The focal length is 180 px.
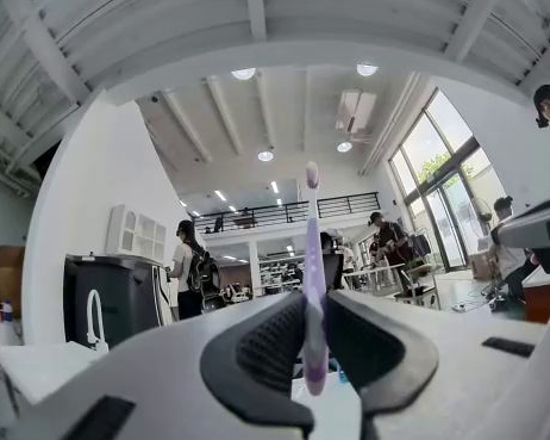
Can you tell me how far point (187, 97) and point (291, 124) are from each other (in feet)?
11.656

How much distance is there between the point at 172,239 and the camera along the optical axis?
10.882 ft

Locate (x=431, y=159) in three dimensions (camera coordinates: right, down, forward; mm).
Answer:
(4401, -1717, 3693)

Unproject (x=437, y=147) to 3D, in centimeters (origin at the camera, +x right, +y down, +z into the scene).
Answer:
(434.2, -196.7, 336.2)

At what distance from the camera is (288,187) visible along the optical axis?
7315 mm

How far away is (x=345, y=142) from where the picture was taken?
561.2 cm

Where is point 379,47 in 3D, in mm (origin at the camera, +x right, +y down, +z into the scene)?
(756, -1384, 888)

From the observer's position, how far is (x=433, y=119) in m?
3.200

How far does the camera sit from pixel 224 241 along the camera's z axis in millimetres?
6462

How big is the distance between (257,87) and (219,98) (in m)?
1.232

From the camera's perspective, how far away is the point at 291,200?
725.3cm

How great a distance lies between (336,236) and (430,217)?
4975 mm

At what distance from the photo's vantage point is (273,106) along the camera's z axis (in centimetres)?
525.8

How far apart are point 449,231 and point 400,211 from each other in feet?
6.142

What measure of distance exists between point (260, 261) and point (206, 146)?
15.788 ft

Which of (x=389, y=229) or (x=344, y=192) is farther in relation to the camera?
(x=344, y=192)

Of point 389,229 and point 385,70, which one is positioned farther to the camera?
point 385,70

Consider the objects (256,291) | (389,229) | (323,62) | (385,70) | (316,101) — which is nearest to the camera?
(323,62)

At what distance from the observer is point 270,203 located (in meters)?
7.314

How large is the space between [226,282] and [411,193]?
7.320m

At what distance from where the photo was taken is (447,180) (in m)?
3.317

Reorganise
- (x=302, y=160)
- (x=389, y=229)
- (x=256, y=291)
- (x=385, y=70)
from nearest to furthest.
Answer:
(x=389, y=229)
(x=385, y=70)
(x=256, y=291)
(x=302, y=160)

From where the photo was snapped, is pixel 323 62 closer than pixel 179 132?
Yes
